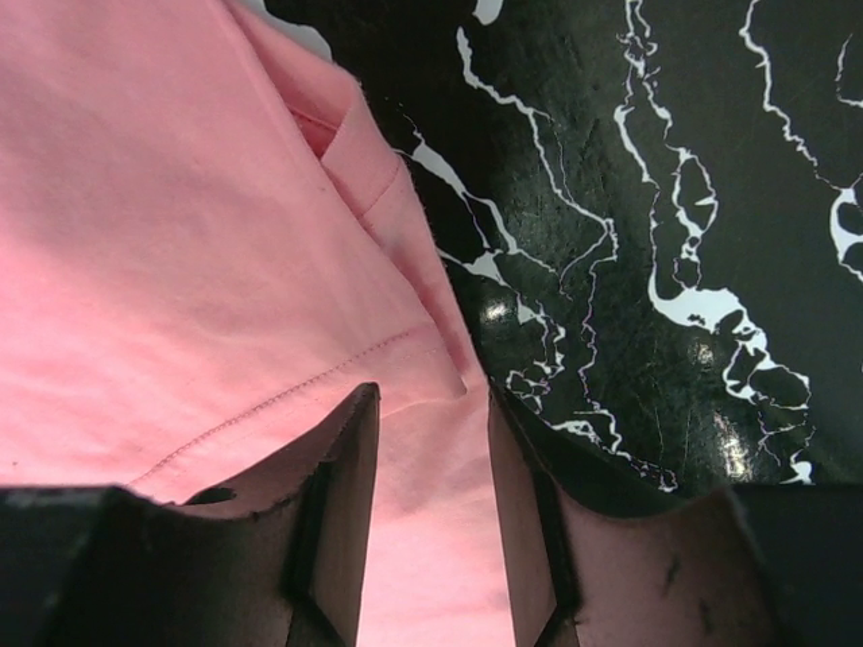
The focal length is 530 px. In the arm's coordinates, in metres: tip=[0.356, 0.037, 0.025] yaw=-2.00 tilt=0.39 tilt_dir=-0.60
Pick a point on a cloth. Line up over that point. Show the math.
Cloth: at (220, 262)
Where the gripper would land: (428, 383)
Gap right in the image ≈ -0.051 m
Gap up in the image ≈ 0.040 m
Image right, in the arm's axes = (cos(yaw), sin(yaw)) = (cos(-2.00), sin(-2.00)) = (-0.416, -0.909)
Image up, in the arm's axes = (-sin(yaw), cos(yaw)) = (0.909, -0.416)
Move = gap right * image right + gap up * image up = -0.051 * (-0.416, -0.909) + 0.040 * (0.909, -0.416) = (0.058, 0.030) m
Goal = tip + move = (0.356, 0.037) + (0.058, 0.030) = (0.414, 0.067) m
Distance to move = sqrt(0.058^2 + 0.030^2) = 0.065 m
Already lined up (within 0.02 m)? 0.065 >= 0.02, so no
